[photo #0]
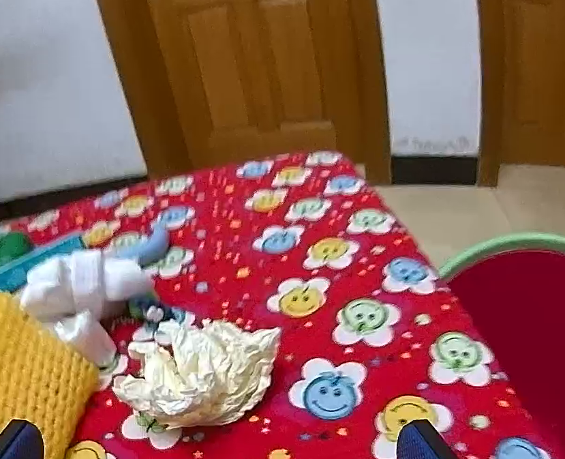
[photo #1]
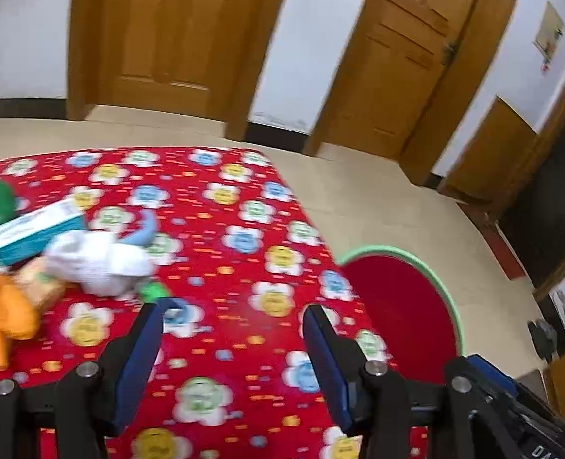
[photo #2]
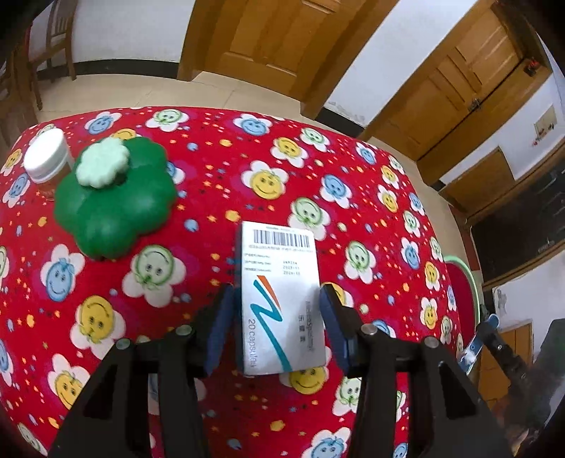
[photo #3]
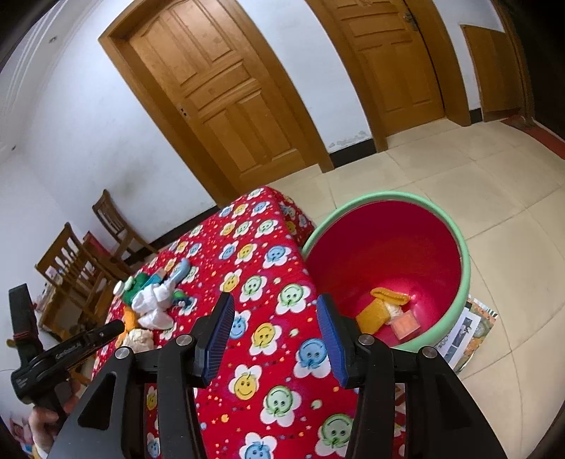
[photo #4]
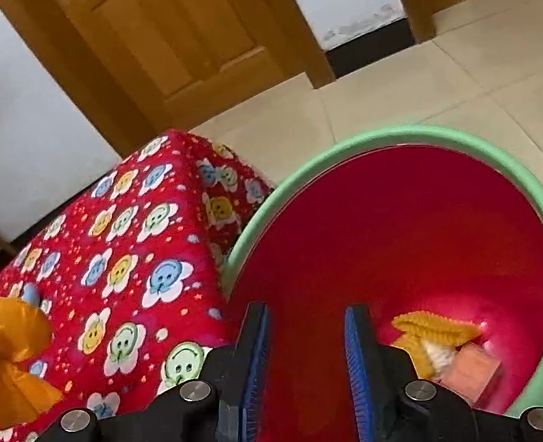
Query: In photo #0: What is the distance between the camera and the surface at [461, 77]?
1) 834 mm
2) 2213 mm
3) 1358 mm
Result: 3)
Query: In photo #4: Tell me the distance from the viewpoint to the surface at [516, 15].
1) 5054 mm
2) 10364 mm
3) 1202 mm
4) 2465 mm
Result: 3)
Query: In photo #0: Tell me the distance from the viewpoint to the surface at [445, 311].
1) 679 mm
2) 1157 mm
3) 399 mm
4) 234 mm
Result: 4)
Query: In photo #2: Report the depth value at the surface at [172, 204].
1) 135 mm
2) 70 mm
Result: 1)
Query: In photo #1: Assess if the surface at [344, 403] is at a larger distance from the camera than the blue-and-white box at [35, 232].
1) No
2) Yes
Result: 1)
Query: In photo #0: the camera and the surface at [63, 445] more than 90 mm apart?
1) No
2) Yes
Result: 2)
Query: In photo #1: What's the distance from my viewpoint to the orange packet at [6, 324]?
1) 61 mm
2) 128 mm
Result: 2)
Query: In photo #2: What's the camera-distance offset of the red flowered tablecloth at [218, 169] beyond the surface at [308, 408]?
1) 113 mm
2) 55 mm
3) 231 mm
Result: 2)
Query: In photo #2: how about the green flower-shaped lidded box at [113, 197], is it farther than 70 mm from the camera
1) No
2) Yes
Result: 2)
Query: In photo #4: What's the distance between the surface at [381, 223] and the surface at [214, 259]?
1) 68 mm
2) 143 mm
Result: 2)
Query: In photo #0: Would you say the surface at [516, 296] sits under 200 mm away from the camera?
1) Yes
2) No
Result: 2)
